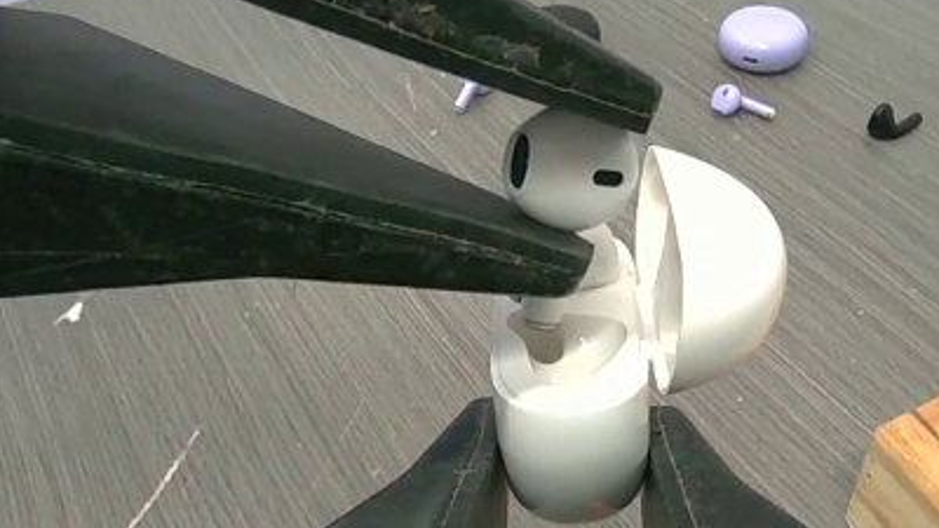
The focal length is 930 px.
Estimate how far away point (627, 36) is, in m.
0.537
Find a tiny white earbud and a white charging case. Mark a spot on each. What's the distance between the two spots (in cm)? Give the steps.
Tiny white earbud: pixel (728, 102), depth ≈ 47.2 cm
White charging case: pixel (766, 38), depth ≈ 49.5 cm
Offset in the image plane ≈ 4.6 cm
Depth offset = 49.5 - 47.2 = 2.3 cm
Total distance = sqrt(offset in the image plane^2 + depth offset^2) = sqrt(4.6^2 + 2.3^2) = 5.1 cm
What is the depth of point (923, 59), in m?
0.513
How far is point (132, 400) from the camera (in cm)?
35.6
